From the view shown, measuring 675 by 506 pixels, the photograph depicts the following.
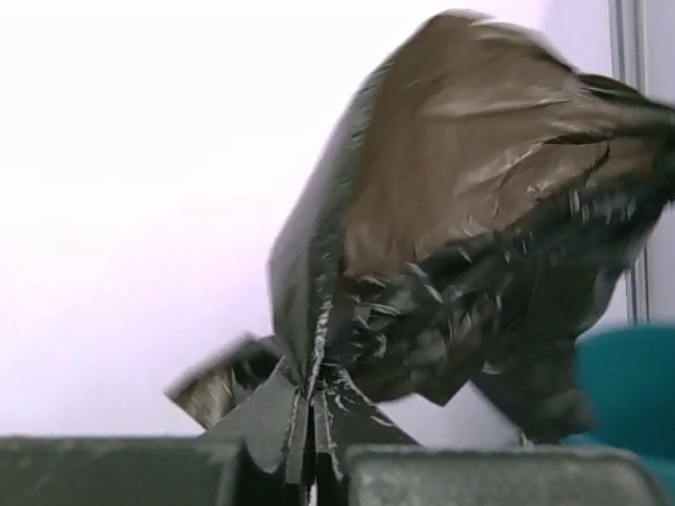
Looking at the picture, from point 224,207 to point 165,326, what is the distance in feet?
0.506

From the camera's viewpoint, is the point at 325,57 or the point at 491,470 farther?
the point at 325,57

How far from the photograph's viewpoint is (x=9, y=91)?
0.504 m

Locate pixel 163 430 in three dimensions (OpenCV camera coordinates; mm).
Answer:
(-210, 214, 605)

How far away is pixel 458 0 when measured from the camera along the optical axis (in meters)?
0.716

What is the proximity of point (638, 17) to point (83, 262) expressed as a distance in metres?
0.845

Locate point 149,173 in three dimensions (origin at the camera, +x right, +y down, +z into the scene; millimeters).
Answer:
(-205, -86, 565)

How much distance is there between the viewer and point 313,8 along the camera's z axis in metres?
0.632

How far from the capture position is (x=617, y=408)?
722 millimetres

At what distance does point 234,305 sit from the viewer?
62.2cm

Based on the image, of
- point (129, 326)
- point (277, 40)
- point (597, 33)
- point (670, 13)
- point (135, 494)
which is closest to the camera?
point (135, 494)

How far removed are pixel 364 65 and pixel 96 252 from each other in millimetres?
392

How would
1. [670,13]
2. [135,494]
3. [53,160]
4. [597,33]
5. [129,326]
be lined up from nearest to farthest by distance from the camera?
[135,494]
[53,160]
[129,326]
[670,13]
[597,33]

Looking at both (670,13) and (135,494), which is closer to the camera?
(135,494)

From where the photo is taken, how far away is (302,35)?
62.9 centimetres

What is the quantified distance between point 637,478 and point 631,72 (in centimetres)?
95.5

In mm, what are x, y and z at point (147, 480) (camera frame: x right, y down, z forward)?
(-12, 14, 32)

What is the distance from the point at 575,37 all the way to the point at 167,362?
75.5 centimetres

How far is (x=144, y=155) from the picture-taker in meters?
0.560

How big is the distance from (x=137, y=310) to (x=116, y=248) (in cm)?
7.4

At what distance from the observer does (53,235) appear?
0.532 meters

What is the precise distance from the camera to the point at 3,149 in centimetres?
50.6

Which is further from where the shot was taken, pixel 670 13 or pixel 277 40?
pixel 670 13
